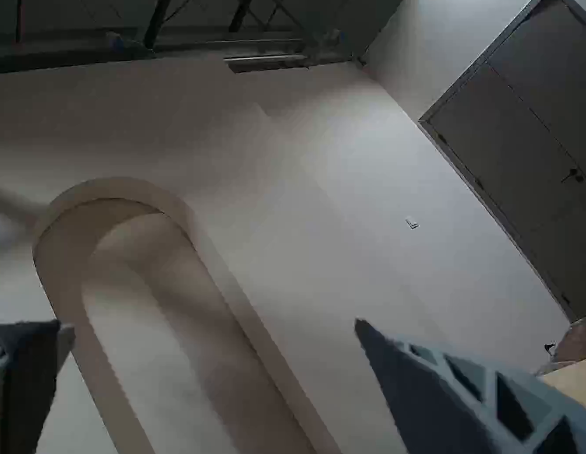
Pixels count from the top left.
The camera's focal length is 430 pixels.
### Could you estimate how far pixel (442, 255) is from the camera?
3.09 m.

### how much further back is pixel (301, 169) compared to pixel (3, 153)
0.90 m.

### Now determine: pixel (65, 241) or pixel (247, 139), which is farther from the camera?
Pixel (247, 139).

